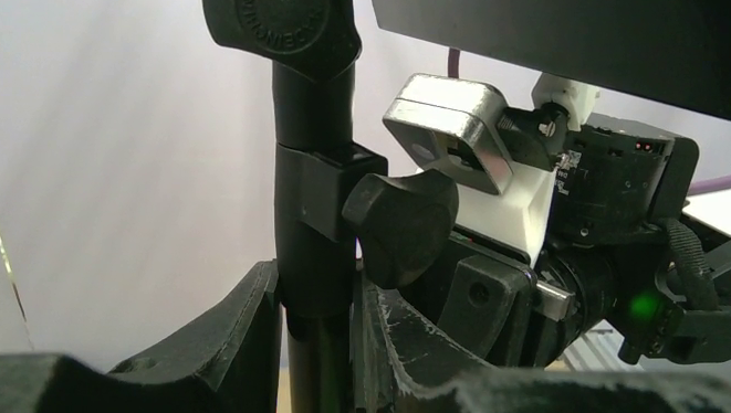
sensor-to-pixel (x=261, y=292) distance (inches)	4.3
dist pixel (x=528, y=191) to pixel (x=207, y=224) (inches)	19.2
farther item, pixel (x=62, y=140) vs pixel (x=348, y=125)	pixel (x=62, y=140)
